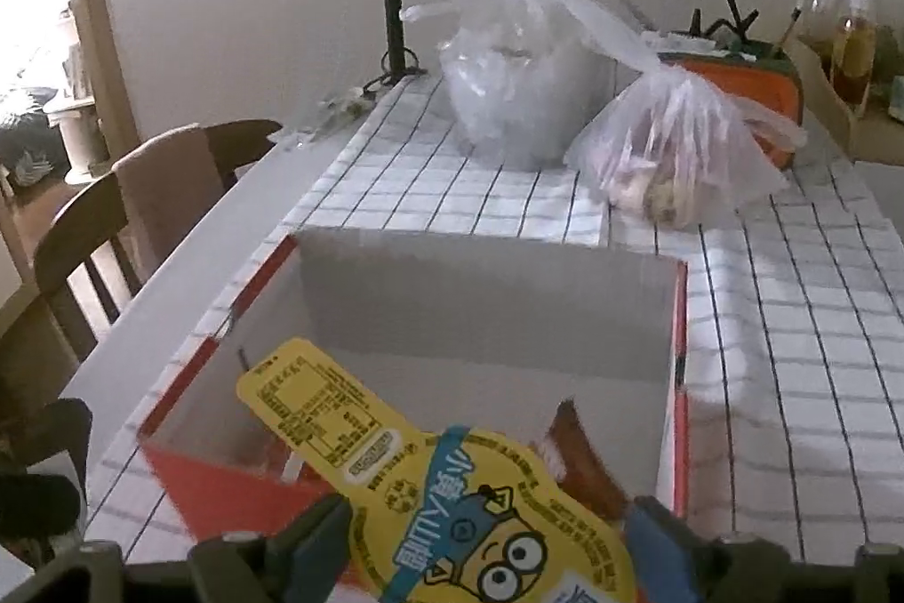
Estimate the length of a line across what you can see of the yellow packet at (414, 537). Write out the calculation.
Real size ≈ 4.5 cm
Edge pixels: (378, 599), (479, 429)
Apparent size = √((479 − 378)² + (599 − 429)²) = 198 px
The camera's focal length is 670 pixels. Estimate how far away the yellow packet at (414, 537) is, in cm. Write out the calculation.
Depth = focal length × real size ÷ apparent size = 670 × 4.5 ÷ 198 = 15.2 cm
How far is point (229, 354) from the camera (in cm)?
39.4
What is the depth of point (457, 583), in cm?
13.7
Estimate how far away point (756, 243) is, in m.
0.625
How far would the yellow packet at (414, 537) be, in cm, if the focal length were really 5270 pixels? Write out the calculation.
Depth = focal length × real size ÷ apparent size = 5270 × 4.5 ÷ 198 = 119.8 cm
